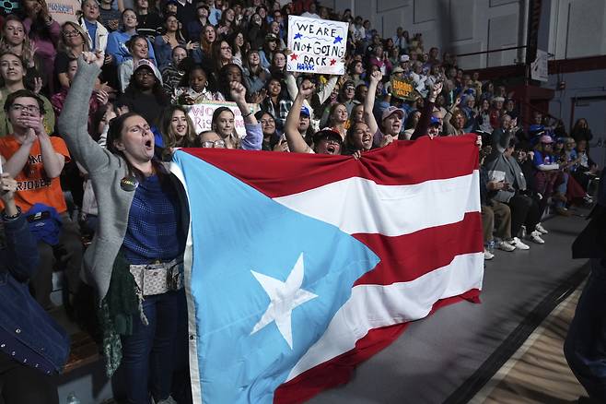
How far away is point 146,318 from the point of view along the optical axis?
1879mm

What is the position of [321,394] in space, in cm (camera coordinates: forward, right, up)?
(232, 10, -106)

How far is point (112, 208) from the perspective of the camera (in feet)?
5.74

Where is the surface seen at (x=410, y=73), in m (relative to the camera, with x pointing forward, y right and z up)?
(9.66, 2.46, 2.95)

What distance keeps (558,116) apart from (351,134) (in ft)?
38.0

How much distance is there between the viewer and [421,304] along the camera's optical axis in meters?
3.09

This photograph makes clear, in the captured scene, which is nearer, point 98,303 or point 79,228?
point 98,303

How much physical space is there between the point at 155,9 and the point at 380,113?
3776 millimetres

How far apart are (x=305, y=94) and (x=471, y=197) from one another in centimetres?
166

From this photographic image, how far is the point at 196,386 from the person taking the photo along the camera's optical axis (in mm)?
1825

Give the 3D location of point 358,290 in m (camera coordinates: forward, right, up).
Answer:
(2.63, 0.35, -0.55)

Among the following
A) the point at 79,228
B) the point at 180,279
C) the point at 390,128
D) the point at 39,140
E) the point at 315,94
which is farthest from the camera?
the point at 315,94

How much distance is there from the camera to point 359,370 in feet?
8.29

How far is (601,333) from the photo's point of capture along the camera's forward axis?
6.11 ft

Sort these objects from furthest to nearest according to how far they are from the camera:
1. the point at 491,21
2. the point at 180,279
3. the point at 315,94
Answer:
the point at 491,21, the point at 315,94, the point at 180,279

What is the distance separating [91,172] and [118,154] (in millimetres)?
204

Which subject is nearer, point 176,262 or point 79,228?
point 176,262

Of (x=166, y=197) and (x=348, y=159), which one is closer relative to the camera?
(x=166, y=197)

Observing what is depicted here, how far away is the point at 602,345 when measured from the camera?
1.86 metres

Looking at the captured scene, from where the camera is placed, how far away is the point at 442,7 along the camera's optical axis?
13.5 meters

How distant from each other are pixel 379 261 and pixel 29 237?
1937 millimetres

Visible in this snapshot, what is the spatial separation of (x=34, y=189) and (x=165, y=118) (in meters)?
0.91

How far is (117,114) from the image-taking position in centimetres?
335
